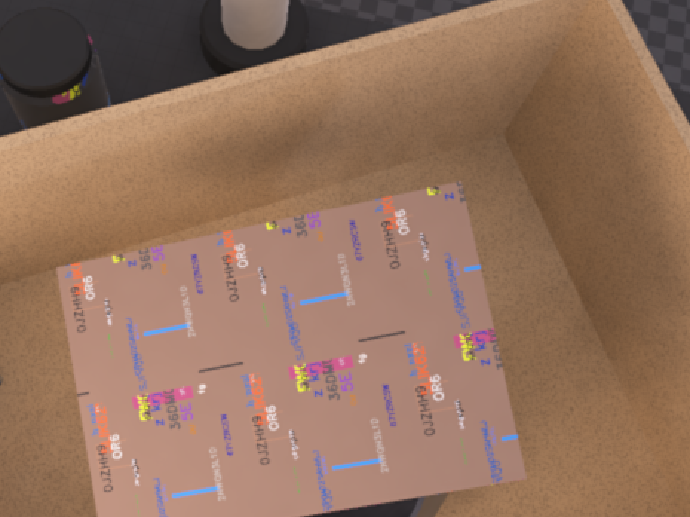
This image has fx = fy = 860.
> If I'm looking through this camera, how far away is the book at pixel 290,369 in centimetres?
47.7
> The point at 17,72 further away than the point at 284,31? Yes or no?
No
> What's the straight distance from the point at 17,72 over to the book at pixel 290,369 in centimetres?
31.5
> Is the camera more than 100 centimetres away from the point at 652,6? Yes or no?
Yes
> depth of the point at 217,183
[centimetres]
65.6
